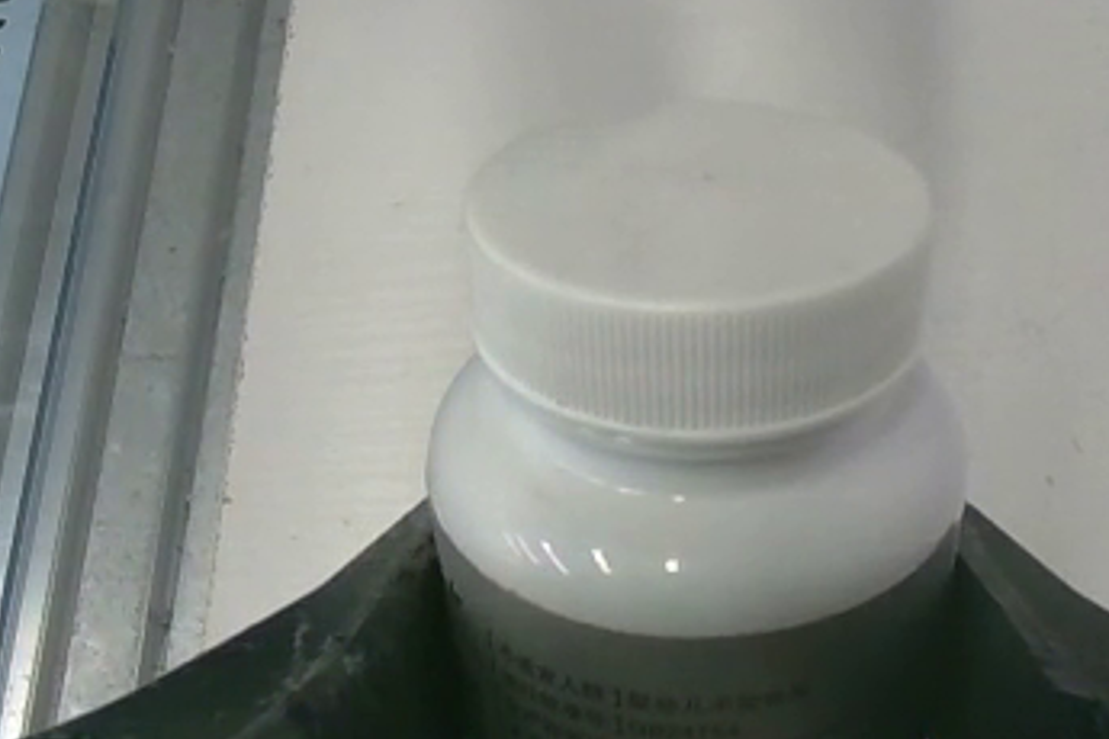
7.1 centimeters wide hole, the white ribbed cap pass or not
Answer in JSON. -> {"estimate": true}
Give an estimate of the distance between the white ribbed cap at column 699, row 271 and the white pill bottle at column 699, row 477. (Unit: cm) Answer in JSON. -> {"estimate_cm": 1.6}
What's the distance from my viewpoint to the white pill bottle in cm? Answer in JSON. -> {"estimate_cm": 9.9}
